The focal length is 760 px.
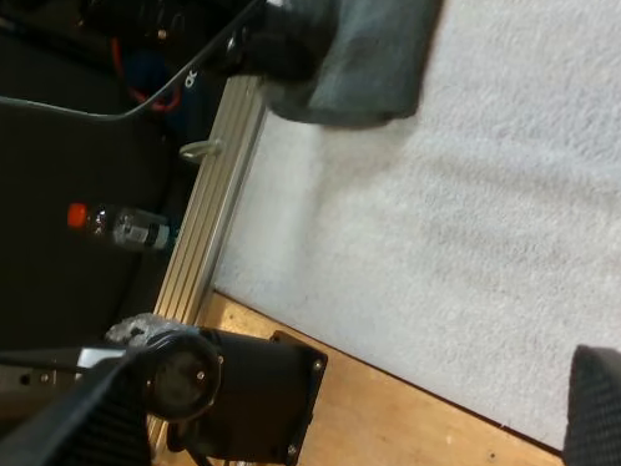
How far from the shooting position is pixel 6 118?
1.315 m

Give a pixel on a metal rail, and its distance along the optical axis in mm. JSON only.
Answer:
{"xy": [207, 216], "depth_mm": 779}

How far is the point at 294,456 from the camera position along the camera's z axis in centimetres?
58.1

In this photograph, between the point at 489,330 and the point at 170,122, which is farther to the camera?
the point at 170,122

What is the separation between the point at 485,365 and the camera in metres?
0.461

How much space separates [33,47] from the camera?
133.2 cm

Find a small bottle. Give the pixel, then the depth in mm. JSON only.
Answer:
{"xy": [119, 224], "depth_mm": 1327}

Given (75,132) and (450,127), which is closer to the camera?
(450,127)

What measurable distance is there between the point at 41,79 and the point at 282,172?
79.9 centimetres

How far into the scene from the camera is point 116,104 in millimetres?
1402

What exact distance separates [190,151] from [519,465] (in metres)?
0.483

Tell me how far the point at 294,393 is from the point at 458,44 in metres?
0.288

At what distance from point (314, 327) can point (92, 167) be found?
2.930 ft

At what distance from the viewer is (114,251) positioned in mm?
1433

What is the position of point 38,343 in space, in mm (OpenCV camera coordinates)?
(-507, 206, 1426)

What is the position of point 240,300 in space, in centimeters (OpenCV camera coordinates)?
(-6.6, 6.4, 71.5)

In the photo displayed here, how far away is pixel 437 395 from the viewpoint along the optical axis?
19.38 inches

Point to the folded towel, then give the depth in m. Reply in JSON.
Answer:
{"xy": [377, 24], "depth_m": 0.598}

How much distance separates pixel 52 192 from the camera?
136.5 cm

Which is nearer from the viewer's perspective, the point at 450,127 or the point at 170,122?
the point at 450,127
